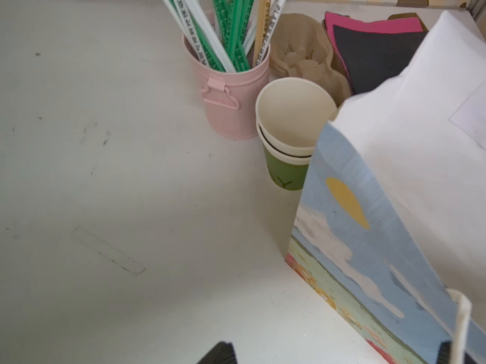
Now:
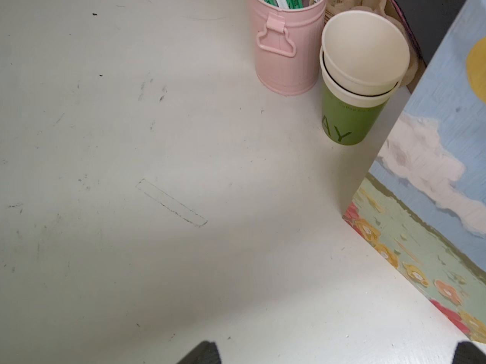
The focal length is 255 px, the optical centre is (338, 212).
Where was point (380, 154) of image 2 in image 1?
[295, 224]
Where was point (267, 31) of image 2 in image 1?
[209, 89]
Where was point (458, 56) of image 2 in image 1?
[321, 179]
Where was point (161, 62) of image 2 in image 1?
[107, 104]
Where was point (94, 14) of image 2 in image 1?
[38, 54]
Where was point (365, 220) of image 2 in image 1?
[302, 267]
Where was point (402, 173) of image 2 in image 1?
[314, 243]
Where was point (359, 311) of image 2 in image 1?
[297, 354]
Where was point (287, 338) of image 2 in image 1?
out of view
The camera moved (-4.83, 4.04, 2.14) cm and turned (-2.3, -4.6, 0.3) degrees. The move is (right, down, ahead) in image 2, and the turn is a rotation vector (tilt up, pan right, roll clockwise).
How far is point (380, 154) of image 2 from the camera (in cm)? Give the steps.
Same point in image 1: (295, 224)
Lens distortion: small
Corrected for the turn = (295, 224) rotated by (2.3, 4.6, -0.3) degrees = (316, 214)
Disparity in x = 316 − 380 = -64 px
Pixels from centre = 316 − 338 = -22 px
Depth = (focal length × move right − pixels from centre × move ahead) ÷ disparity = (255 × (-4.83) − (-22) × 2.14) ÷ (-64) = (-1231.65 − (-47.08)) ÷ (-64) = -1184.57 ÷ (-64) = 18.5 cm
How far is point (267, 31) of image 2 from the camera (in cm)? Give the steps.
Same point in image 1: (209, 89)
Lens distortion: small, but non-square pixels can throw off triangulation
Depth ≈ 28.4 cm
